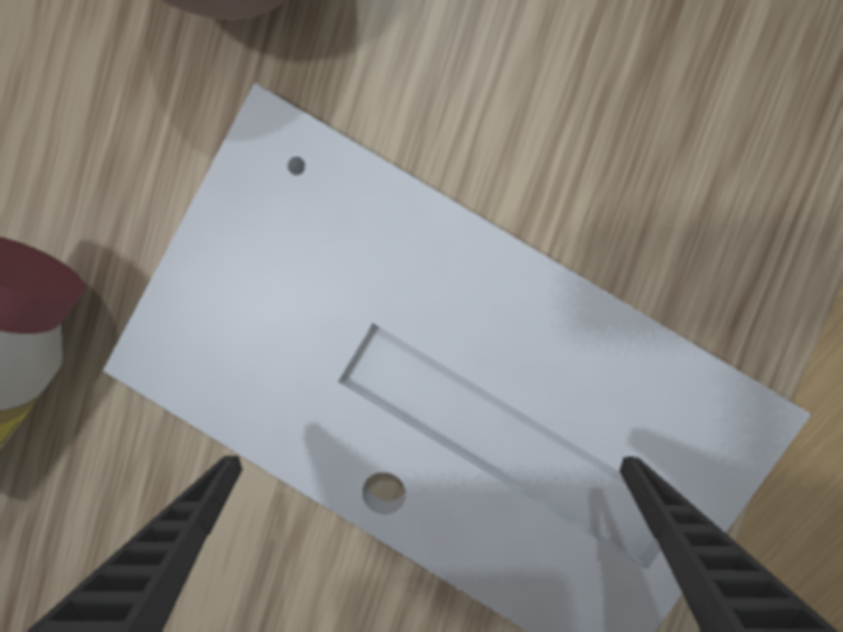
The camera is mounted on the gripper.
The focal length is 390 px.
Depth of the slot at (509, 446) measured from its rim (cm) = 0.5
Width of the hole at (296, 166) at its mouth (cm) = 0.6
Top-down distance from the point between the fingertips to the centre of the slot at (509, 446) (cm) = 2.5
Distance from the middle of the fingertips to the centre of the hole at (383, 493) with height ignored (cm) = 2.5
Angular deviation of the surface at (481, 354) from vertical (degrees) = 90
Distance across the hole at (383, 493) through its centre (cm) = 1.4
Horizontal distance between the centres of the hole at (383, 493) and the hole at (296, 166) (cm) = 10.6
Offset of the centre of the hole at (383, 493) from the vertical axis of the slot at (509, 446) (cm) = 4.3
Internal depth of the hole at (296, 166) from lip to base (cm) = 0.6
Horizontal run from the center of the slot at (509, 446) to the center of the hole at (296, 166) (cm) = 10.8
